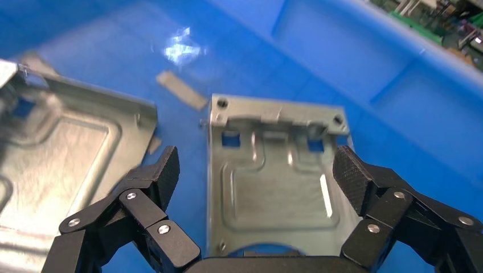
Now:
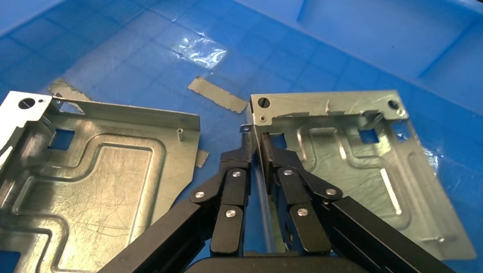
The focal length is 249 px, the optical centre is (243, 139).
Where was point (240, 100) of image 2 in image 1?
[202, 97]
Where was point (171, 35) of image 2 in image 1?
[150, 29]
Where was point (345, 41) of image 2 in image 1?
[311, 59]
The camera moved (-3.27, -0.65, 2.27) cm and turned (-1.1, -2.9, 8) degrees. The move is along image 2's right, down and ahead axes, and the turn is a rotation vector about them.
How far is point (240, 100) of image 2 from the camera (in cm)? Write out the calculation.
Same point in image 1: (202, 97)
Lens distortion: small
Without the rotation = (202, 97) rotated by (1.1, 2.9, -8) degrees = (209, 98)
Shift in x = 209 - 240 = -31 px
Pixels from centre = 209 - 243 = -34 px
Depth = (focal length · move right - pixels from centre · move ahead) / shift = (249 · (-3.27) - (-34) · 2.27) / (-31) = (-814.23 - (-77.18)) / (-31) = -737.05 / (-31) = 23.8 cm
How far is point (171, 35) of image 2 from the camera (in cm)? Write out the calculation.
Same point in image 1: (150, 29)
Lens distortion: small
Without the rotation = (150, 29) rotated by (1.1, 2.9, -8) degrees = (149, 38)
Shift in x = 149 - 171 = -22 px
Pixels from centre = 149 - 243 = -94 px
Depth = (focal length · move right - pixels from centre · move ahead) / shift = (249 · (-3.27) - (-94) · 2.27) / (-22) = (-814.23 - (-213.38)) / (-22) = -600.85 / (-22) = 27.3 cm
